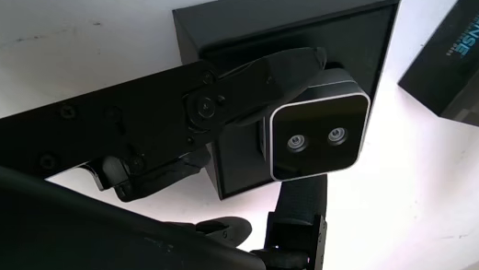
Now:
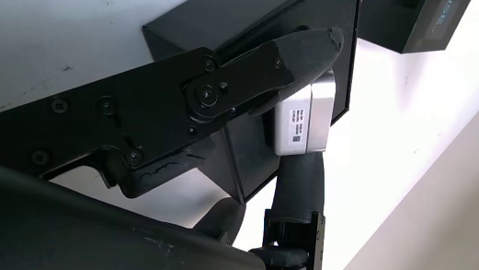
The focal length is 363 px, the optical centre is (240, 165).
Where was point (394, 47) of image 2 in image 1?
[435, 109]
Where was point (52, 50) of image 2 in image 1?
[89, 4]
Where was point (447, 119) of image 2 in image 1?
out of view
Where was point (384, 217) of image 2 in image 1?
out of view
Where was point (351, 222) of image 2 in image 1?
out of view
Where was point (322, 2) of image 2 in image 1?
[340, 33]
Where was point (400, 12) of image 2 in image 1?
[450, 75]
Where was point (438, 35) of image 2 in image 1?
out of view
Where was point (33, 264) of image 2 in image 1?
on the gripper
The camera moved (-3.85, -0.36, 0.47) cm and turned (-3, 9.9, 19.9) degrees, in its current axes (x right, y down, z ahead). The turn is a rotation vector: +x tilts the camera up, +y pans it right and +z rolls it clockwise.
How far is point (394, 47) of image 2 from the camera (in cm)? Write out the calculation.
Match in image 1: (435, 109)
Lens distortion: small
Without the rotation = (435, 109) rotated by (3, -9.9, -19.9) degrees = (332, 45)
Parallax in x = 332 - 394 = -62 px
Pixels from centre = 332 - 240 = 92 px
Depth = (focal length * move right - pixels from centre * move ahead) / parallax = (363 * (-3.85) - 92 * 0.47) / (-62) = (-1397.55 - 43.24) / (-62) = -1440.79 / (-62) = 23.2 cm
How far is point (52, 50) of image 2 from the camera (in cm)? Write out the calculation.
Match in image 1: (89, 4)
Lens distortion: small
Without the rotation = (89, 4) rotated by (3, -9.9, -19.9) degrees = (-53, 43)
Parallax in x = -53 - 52 = -105 px
Pixels from centre = -53 - 240 = -293 px
Depth = (focal length * move right - pixels from centre * move ahead) / parallax = (363 * (-3.85) - (-293) * 0.47) / (-105) = (-1397.55 - (-137.71)) / (-105) = -1259.84 / (-105) = 12.0 cm
